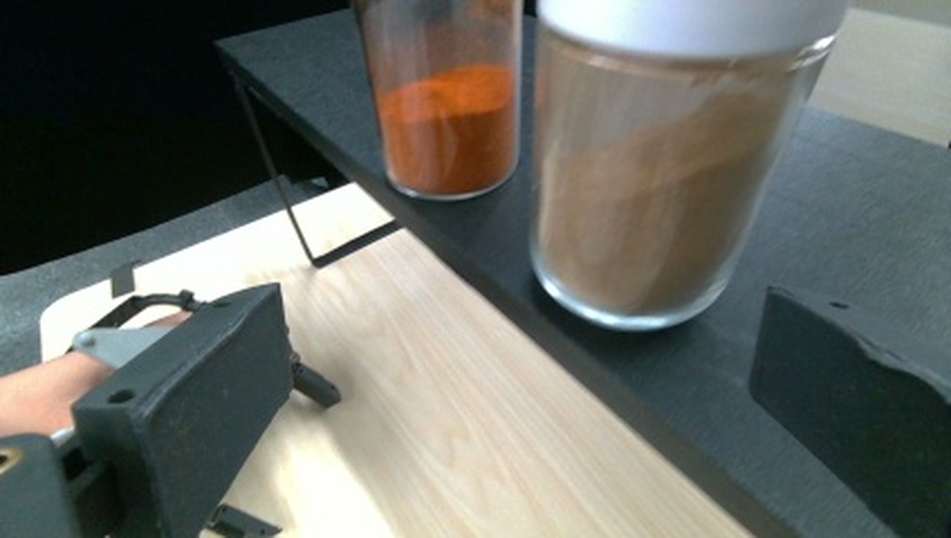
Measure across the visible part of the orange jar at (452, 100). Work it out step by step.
Physical size ≈ 5.3 cm
Edge pixels: (375, 100), (516, 100)
Size in the image = 516 − 375 = 141 px
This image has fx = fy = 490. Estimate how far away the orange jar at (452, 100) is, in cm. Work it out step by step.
Depth = focal length × physical size / size in the image = 490 × 5.3 / 141 = 18.4 cm
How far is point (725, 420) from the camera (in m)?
0.12
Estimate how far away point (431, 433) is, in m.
0.34
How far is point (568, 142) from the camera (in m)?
0.12
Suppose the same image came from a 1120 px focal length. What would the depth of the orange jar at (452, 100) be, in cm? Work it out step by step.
Depth = focal length × physical size / size in the image = 1120 × 5.3 / 141 = 42.1 cm
